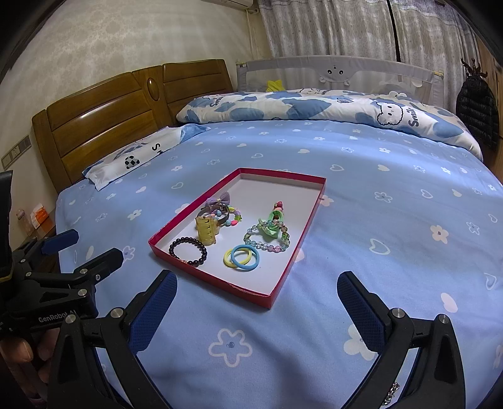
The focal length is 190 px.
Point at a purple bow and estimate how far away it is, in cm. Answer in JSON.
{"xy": [224, 199], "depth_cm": 37.0}
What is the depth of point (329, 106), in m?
0.846
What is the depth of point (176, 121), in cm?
124.5
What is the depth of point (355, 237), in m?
0.268
